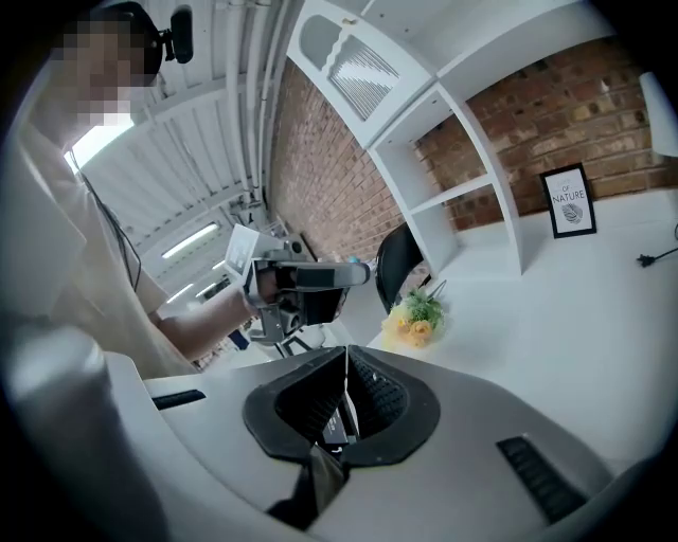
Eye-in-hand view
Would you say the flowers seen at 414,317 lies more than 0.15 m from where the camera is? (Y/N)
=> Y
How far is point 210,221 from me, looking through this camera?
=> 2.83 m
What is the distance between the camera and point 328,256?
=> 2.04 m
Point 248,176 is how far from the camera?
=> 1.93 m
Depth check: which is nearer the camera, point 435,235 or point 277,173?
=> Point 435,235
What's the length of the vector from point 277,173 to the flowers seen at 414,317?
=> 2.41 m
